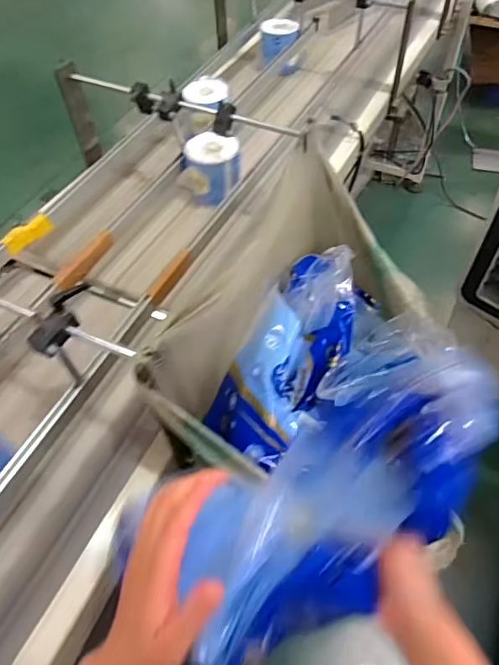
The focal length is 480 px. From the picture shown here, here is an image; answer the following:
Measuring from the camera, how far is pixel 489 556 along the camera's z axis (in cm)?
150.8

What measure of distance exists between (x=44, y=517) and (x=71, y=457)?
3.18 inches

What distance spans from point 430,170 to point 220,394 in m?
2.11

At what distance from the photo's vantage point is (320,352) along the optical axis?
737 mm

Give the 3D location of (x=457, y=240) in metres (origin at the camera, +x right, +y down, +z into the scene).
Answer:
(0.996, -0.447, 2.263)

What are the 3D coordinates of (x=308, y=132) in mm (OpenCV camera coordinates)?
(97, -330, 773)

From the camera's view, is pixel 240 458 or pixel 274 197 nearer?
pixel 240 458

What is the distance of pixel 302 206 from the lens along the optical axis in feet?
2.69

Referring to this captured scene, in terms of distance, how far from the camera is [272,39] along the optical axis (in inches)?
50.64

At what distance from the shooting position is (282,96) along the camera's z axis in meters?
1.25

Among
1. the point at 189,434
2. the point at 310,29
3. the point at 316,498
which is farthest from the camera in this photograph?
the point at 310,29

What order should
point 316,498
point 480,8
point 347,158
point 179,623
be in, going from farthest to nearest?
1. point 480,8
2. point 347,158
3. point 316,498
4. point 179,623

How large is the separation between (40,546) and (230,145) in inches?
29.22

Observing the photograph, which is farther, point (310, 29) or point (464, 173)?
point (464, 173)

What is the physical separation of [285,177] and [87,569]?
613 millimetres

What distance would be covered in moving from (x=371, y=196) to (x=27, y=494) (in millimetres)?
2269

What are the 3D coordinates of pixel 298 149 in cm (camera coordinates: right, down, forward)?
(8.0, -30.3, 77.6)

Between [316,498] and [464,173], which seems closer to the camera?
[316,498]

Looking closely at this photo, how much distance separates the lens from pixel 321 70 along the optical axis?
1.35 metres

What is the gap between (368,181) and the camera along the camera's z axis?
248.2cm

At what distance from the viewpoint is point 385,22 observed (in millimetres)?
1301

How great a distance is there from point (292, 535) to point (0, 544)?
411mm

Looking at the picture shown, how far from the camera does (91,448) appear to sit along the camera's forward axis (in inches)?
27.02
